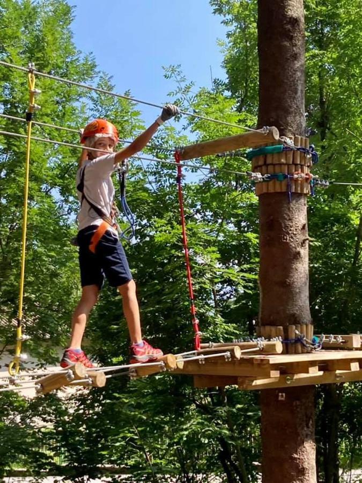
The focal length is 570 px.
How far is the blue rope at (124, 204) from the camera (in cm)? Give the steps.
Edge pixels: (126, 162), (128, 240)
Actual size ~ 39.5 cm
Apparent size = sqrt((128 - 126)**2 + (240 - 162)**2) = 78 px
Distance = focal length * actual size / apparent size = 570 * 39.5 / 78 = 288.7 cm
